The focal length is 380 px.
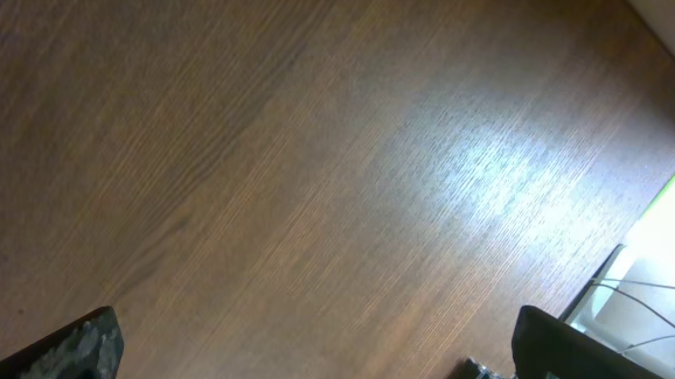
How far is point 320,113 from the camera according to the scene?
0.312m

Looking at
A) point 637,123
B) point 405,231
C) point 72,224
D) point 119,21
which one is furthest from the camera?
point 637,123

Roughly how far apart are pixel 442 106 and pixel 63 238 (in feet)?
1.085

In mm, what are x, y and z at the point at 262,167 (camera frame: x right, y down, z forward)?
(-62, -18, 311)

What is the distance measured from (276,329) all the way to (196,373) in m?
0.083

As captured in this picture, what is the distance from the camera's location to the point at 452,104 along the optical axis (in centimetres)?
33.5

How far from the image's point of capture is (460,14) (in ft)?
1.047

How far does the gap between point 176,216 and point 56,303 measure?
123mm

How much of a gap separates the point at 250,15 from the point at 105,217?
19.5 cm

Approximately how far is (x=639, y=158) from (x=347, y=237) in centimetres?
30.7

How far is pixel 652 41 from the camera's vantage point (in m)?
0.364

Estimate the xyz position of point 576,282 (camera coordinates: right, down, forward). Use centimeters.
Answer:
(25.2, 9.9, 41.0)

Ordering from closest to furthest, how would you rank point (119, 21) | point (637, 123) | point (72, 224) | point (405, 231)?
1. point (119, 21)
2. point (72, 224)
3. point (405, 231)
4. point (637, 123)

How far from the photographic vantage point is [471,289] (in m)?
0.383

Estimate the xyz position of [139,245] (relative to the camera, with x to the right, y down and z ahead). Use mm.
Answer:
(-163, 46, 303)

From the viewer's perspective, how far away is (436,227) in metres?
0.359

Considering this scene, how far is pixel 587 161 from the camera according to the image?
379 millimetres

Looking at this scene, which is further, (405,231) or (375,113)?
(405,231)

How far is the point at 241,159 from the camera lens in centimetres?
30.6

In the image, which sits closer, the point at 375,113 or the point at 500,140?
the point at 375,113

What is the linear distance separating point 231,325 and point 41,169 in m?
0.199

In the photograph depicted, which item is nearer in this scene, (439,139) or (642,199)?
(439,139)

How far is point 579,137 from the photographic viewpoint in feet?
1.216
